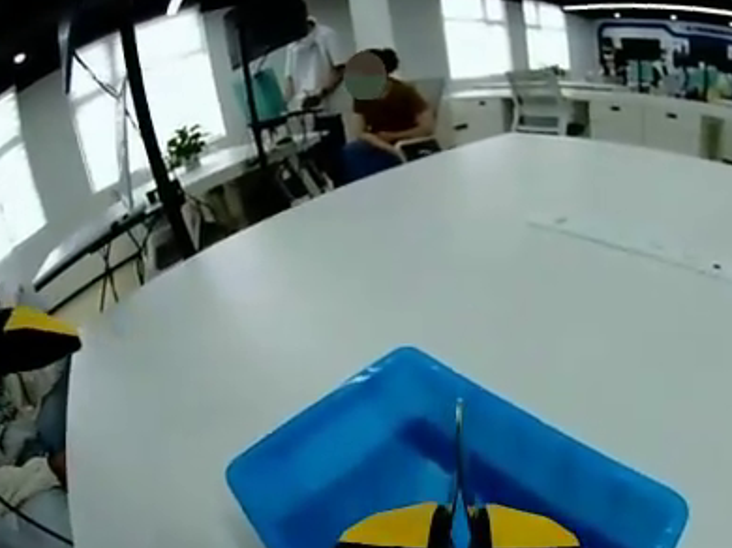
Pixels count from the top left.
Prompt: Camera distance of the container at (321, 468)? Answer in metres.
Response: Approx. 0.19 meters

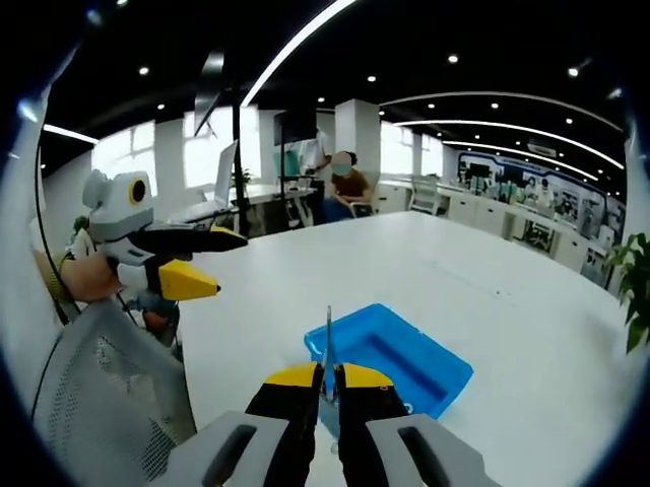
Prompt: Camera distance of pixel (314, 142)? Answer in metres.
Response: Approx. 2.24 meters

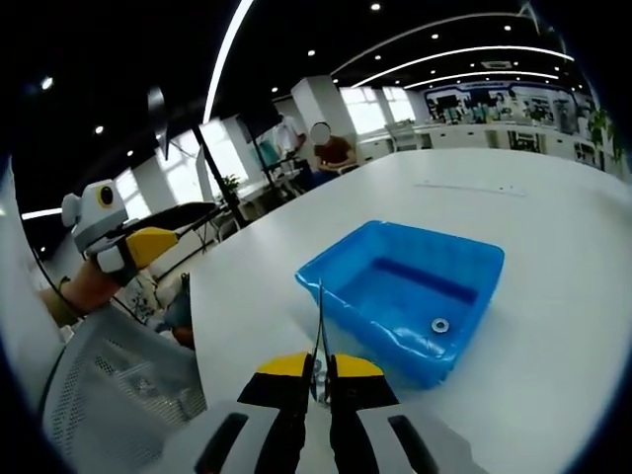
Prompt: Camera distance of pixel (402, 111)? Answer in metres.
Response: Approx. 4.80 meters

